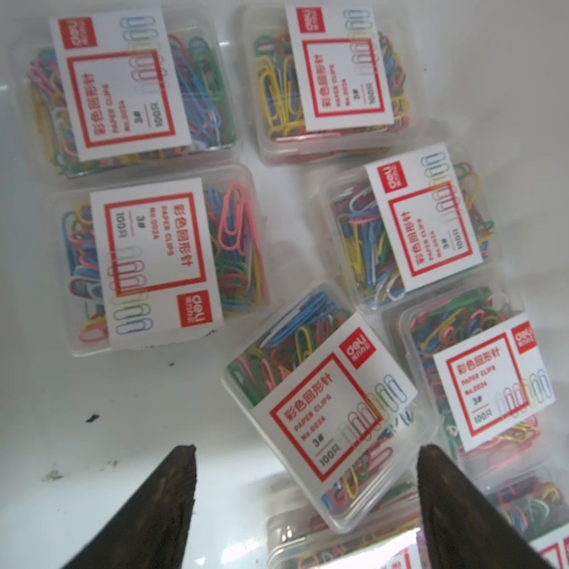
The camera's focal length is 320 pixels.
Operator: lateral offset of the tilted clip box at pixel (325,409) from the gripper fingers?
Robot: Centering the tool tip on the tilted clip box at pixel (325,409) calls for a sideways translation of 0.3 inches to the right.
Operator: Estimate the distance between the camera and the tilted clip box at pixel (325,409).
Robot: From where the picture was taken, the tilted clip box at pixel (325,409) is about 4.1 inches away.
